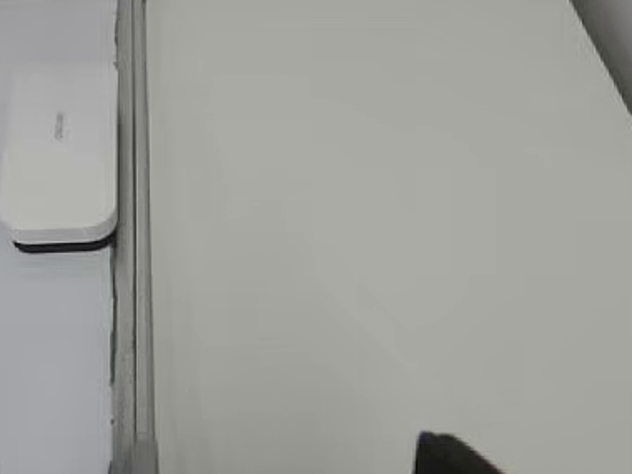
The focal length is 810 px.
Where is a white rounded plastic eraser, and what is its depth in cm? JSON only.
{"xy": [64, 150], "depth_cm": 43.3}
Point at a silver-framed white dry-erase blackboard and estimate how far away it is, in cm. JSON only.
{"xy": [135, 205], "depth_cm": 44.7}
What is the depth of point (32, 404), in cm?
37.0
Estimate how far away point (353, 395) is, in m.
0.38
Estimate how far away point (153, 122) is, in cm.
49.5
